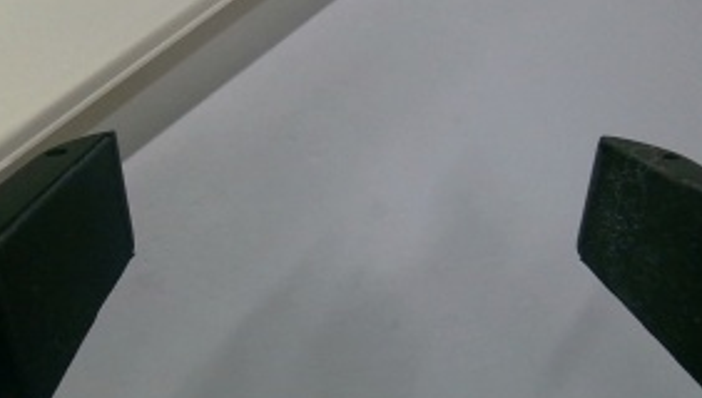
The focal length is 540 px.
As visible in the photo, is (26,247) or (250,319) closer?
(26,247)

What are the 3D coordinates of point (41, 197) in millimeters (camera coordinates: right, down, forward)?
(-43, 0, 73)

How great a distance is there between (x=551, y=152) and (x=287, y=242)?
0.081m

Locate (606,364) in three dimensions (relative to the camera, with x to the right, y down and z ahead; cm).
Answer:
(6.0, 3.9, 13.2)

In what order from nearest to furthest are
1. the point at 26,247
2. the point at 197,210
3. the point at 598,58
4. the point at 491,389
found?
the point at 26,247
the point at 491,389
the point at 197,210
the point at 598,58

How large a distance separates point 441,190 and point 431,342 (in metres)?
0.043

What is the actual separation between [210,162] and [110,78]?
37 millimetres

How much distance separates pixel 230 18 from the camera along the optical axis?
0.620ft

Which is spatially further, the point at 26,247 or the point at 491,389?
the point at 491,389

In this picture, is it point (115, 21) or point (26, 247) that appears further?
point (115, 21)

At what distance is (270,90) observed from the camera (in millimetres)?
174

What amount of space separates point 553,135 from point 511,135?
1.2cm

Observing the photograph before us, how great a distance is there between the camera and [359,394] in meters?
0.129

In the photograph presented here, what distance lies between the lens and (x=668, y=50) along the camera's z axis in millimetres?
178

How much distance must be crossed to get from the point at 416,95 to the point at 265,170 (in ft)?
0.176

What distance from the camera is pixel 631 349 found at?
0.134m

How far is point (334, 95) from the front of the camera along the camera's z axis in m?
0.172

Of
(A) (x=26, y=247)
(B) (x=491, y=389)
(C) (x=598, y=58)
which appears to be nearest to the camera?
(A) (x=26, y=247)

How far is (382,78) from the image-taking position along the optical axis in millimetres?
175

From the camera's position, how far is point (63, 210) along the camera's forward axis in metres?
0.077

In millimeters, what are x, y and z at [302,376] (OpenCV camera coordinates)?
(-12, 43, 131)

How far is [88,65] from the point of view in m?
0.179

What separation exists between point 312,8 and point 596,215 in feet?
0.424
